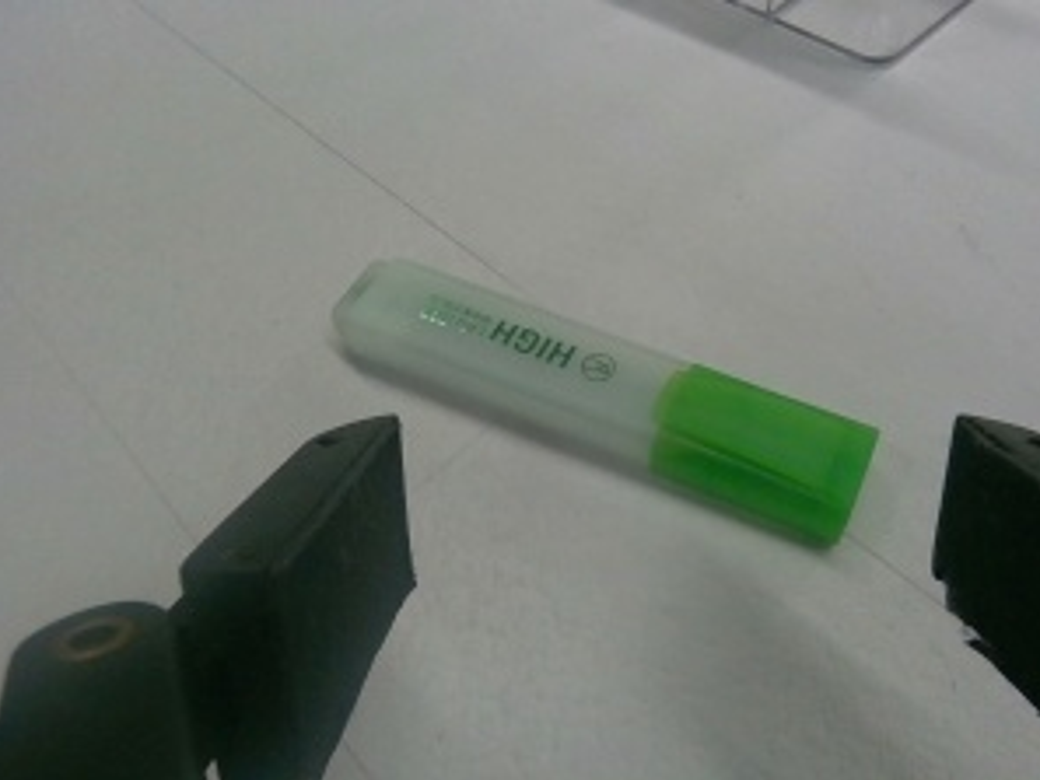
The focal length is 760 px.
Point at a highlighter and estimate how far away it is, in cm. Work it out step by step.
Position in the image: (611, 400)
Endpoints: (341, 300), (856, 493)
Span in pixels = sqrt((856 - 341)**2 + (493 - 300)**2) = 550 px
Real span ~ 12.0 cm
Depth = focal length * real span / span in pixels = 760 * 12.0 / 550 = 16.6 cm
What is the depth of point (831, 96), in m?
0.221
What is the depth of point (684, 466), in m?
0.150
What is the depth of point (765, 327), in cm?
17.8
